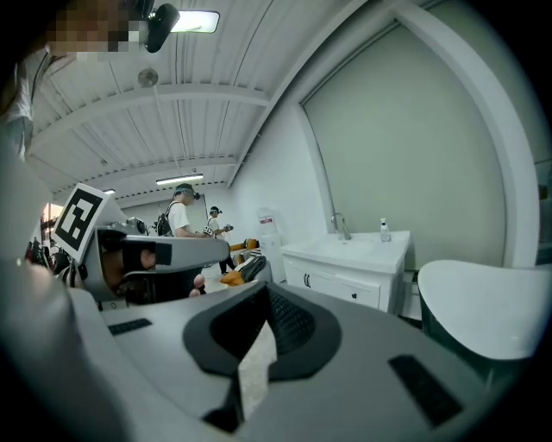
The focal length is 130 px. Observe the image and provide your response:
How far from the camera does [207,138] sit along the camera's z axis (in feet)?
6.67

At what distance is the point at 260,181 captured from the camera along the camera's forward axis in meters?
2.41

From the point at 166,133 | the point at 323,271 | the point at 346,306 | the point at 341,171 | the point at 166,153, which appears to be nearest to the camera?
the point at 346,306

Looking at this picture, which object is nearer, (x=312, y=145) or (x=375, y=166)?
(x=375, y=166)

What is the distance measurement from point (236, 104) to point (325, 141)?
1.37 metres

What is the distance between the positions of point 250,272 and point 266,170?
1.65 meters

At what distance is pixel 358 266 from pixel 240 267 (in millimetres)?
1849

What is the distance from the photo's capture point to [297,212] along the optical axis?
5.460 feet

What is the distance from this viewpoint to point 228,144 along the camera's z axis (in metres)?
2.40

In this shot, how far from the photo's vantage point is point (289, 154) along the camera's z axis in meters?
1.58

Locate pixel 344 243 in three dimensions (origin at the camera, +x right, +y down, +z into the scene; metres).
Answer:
(0.569, 0.191, 0.948)

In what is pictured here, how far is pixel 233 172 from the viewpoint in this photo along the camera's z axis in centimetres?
351.8

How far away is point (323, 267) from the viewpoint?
0.81 meters

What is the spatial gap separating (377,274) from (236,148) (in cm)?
311.1

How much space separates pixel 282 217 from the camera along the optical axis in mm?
1980

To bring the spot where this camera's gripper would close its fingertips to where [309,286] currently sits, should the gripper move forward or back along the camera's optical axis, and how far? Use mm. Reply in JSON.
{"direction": "forward", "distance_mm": 858}

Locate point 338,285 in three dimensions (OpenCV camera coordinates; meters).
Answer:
(0.411, 0.416, 0.713)

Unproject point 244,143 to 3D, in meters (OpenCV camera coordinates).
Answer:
(-0.600, -1.587, 2.475)

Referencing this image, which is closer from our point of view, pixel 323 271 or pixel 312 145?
pixel 323 271

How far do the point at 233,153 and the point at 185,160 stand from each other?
1.08 m

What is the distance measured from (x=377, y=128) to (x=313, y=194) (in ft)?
2.89

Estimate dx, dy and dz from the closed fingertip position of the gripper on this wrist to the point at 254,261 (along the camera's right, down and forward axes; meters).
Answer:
(-0.280, 0.579, 1.778)

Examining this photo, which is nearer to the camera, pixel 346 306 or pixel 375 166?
pixel 346 306

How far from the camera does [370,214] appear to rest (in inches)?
38.98

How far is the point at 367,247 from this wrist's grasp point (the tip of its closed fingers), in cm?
89.4

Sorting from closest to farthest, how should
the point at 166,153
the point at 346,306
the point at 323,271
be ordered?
1. the point at 346,306
2. the point at 323,271
3. the point at 166,153

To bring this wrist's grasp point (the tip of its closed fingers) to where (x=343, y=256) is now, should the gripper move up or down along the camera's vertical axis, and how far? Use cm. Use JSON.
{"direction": "down", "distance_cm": 16.6}
